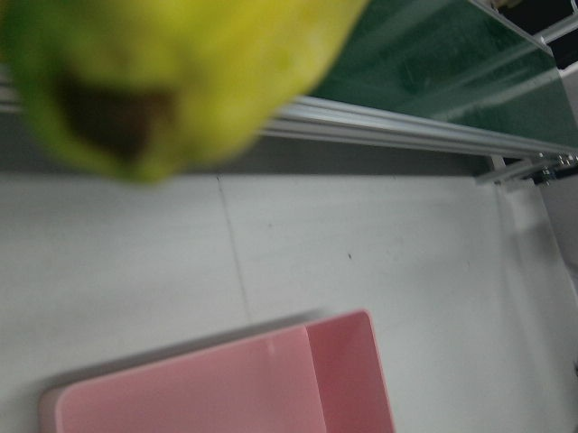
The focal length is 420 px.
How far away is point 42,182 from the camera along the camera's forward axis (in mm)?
379

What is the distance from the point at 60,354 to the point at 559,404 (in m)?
1.266

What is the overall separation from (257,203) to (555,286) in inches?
47.43

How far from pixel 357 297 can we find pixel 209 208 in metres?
0.283

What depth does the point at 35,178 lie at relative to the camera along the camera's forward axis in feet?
1.233

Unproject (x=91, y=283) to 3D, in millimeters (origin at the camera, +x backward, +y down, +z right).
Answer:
(-387, 63, -185)

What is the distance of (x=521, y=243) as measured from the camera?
1212mm

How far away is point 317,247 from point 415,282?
261 millimetres

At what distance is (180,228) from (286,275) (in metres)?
0.163

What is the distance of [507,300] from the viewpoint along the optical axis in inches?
40.90

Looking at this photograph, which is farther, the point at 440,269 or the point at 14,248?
the point at 440,269

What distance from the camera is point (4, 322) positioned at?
335 mm

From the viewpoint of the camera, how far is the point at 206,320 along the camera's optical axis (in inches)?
18.09

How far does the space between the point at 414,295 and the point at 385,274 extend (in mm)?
88

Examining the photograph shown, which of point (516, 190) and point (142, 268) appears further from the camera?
point (516, 190)

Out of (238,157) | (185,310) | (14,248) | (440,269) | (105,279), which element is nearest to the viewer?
(14,248)

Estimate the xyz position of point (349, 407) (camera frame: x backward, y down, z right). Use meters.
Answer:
(-0.502, 0.231, 0.071)

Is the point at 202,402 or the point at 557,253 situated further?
the point at 557,253

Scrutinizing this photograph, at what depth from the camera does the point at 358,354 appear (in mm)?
490

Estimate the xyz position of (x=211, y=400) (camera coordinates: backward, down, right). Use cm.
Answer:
(-43.7, 19.4, -8.2)

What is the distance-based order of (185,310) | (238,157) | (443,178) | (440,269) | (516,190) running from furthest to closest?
(516,190)
(443,178)
(440,269)
(238,157)
(185,310)

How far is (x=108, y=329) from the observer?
388 millimetres

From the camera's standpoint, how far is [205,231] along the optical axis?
1.595 ft
